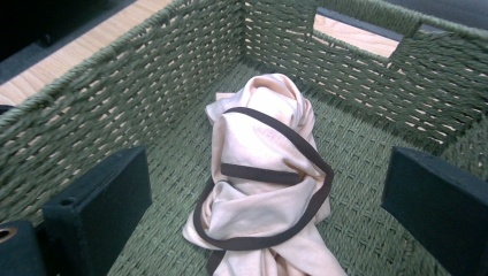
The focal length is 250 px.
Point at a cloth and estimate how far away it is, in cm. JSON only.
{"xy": [262, 204], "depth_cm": 16.4}
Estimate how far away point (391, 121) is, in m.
0.268
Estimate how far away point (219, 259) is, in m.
0.188
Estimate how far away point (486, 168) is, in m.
0.161
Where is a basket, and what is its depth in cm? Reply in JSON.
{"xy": [405, 100], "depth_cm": 24.4}
